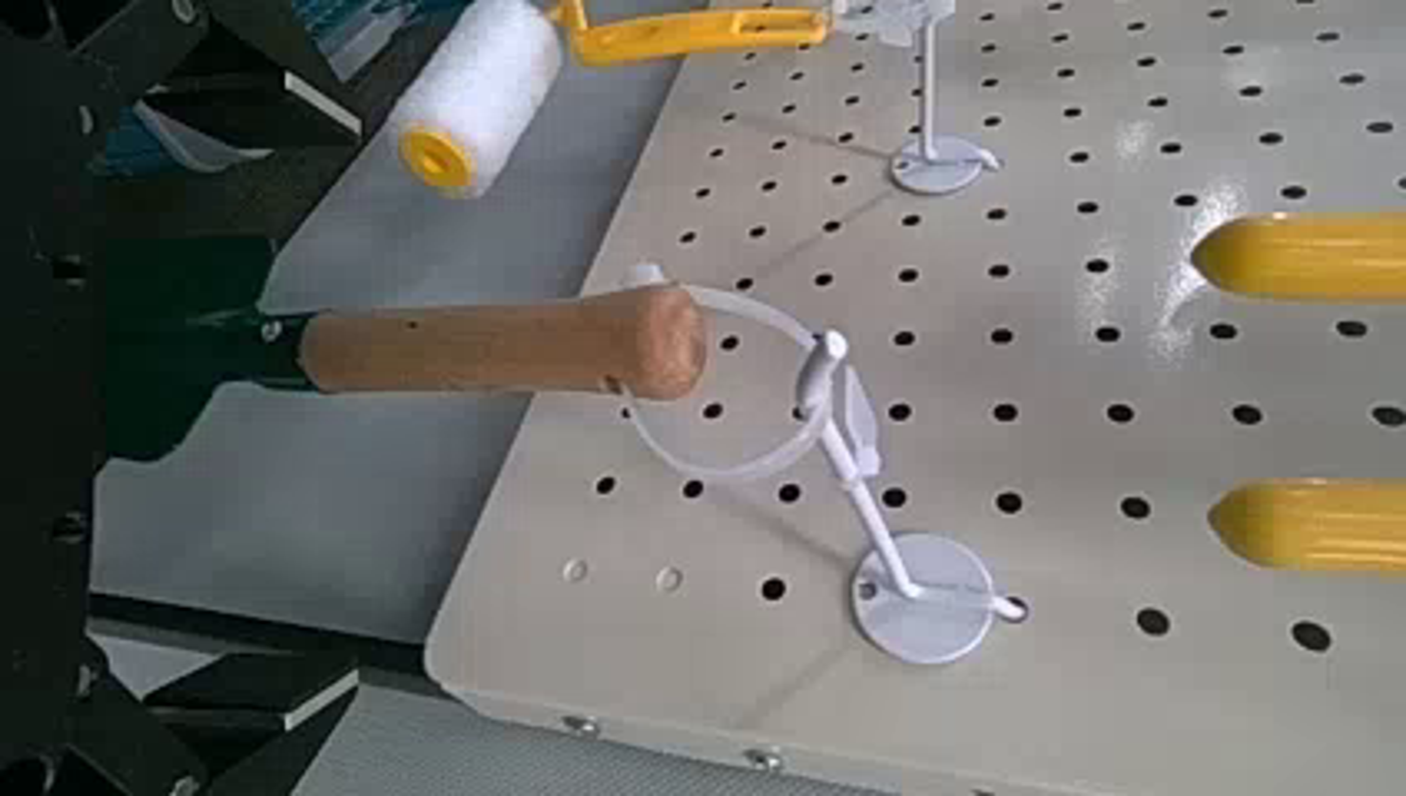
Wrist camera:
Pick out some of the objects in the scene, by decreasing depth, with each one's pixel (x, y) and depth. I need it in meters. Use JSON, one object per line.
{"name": "white paint roller", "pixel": [459, 124], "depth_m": 0.250}
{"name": "white metal pegboard", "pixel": [1052, 379], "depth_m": 0.204}
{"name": "yellow handle", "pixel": [1344, 257], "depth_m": 0.092}
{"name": "yellow handle", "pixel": [1304, 525], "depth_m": 0.086}

